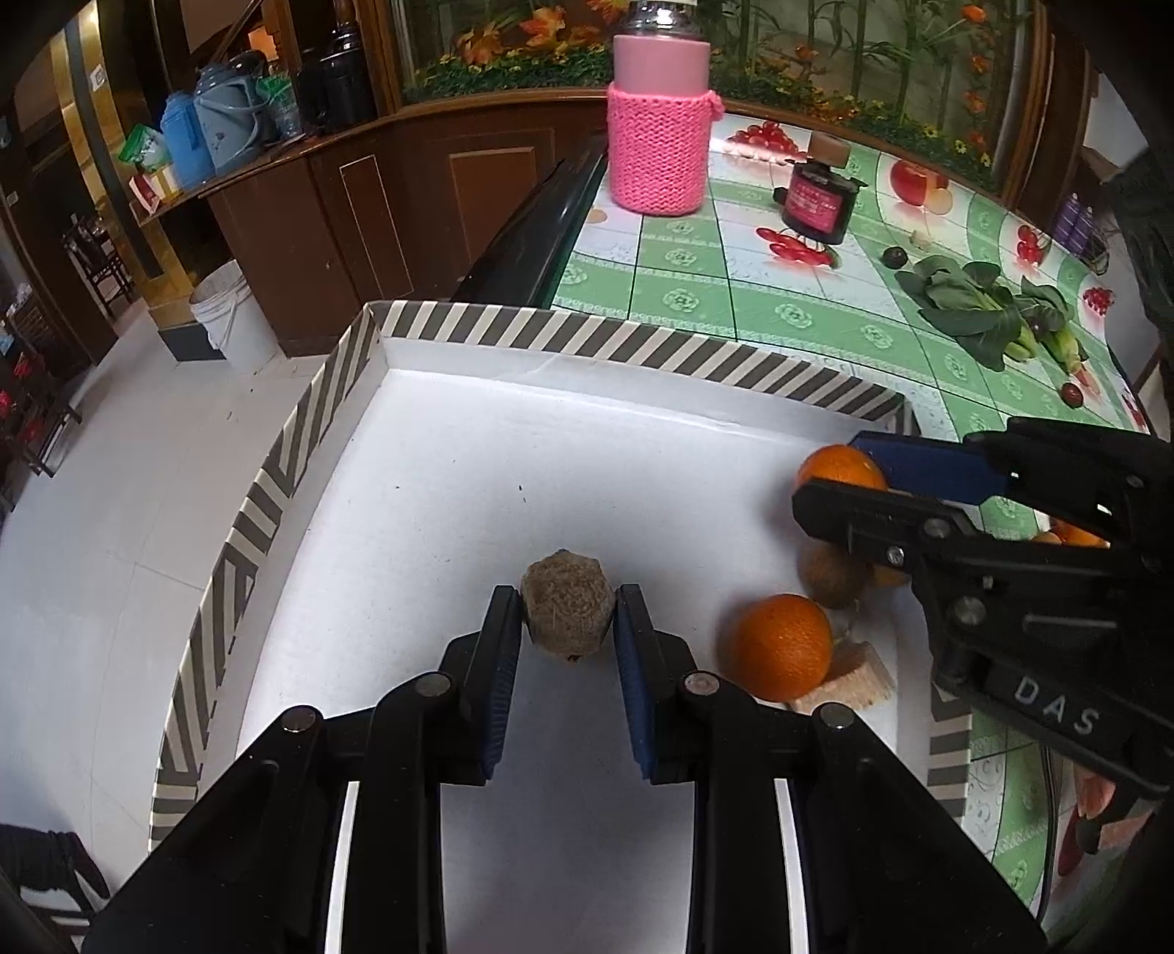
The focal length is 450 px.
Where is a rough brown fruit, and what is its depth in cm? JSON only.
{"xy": [567, 615], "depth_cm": 10.6}
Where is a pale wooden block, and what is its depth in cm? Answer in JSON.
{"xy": [852, 679], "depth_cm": 10.3}
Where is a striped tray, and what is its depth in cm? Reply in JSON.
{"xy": [470, 331], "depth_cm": 16.3}
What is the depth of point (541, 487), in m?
0.156
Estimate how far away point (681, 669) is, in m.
0.086
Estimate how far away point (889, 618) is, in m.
0.128
